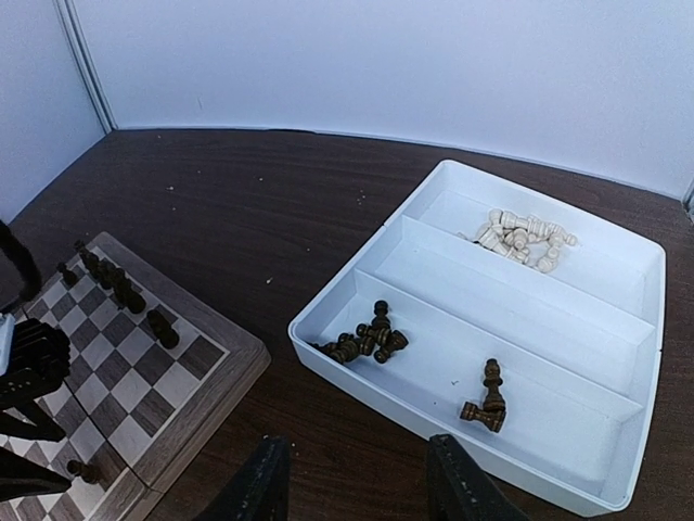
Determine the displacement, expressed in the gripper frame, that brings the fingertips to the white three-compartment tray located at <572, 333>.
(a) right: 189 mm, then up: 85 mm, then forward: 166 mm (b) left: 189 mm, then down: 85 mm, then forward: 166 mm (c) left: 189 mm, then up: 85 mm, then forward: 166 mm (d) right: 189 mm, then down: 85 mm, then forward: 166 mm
d
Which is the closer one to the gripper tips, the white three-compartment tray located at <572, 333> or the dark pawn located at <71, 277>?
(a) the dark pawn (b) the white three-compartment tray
b
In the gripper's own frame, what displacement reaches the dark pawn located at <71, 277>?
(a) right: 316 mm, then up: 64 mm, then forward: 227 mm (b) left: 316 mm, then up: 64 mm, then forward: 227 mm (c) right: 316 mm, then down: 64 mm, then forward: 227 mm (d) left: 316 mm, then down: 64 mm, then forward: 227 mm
d
